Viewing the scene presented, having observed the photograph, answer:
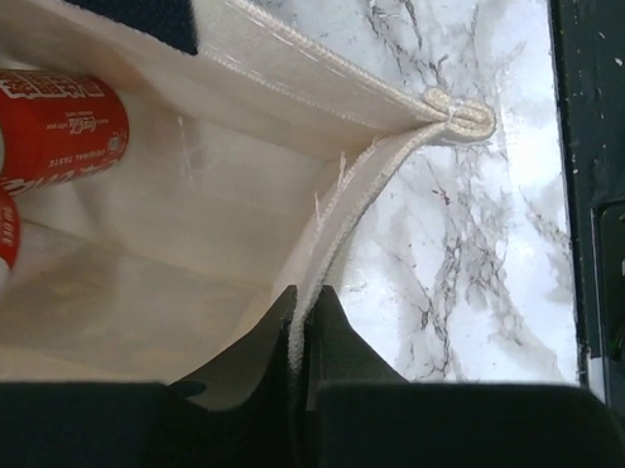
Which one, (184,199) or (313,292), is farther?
(184,199)

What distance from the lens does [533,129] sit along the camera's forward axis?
0.302m

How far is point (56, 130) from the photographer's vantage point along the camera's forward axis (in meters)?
0.254

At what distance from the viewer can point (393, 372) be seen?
0.081 metres

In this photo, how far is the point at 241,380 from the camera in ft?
0.260

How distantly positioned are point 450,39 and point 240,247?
0.191 m

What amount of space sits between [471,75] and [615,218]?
13.1 cm

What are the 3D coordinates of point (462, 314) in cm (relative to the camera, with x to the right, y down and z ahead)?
(10.5, 5.6, 34.2)

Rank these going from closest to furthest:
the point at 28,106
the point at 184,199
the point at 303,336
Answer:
1. the point at 303,336
2. the point at 28,106
3. the point at 184,199

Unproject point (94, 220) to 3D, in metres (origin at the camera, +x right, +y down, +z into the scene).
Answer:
(-0.154, -0.010, 0.355)

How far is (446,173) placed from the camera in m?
0.317

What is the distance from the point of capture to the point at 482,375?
0.352m

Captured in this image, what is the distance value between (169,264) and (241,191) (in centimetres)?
7.6

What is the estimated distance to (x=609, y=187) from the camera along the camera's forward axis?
0.305 metres

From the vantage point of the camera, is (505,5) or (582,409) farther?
(505,5)

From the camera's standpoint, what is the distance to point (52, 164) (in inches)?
10.12

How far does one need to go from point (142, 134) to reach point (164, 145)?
0.055 ft

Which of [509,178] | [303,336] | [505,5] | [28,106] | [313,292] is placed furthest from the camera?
[509,178]

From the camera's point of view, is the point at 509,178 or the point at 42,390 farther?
the point at 509,178

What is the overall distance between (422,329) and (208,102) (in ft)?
0.683

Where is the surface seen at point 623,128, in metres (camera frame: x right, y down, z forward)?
(0.191, -0.065, 0.294)

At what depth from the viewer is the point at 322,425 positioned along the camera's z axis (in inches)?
1.25

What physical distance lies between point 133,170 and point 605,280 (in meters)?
0.326
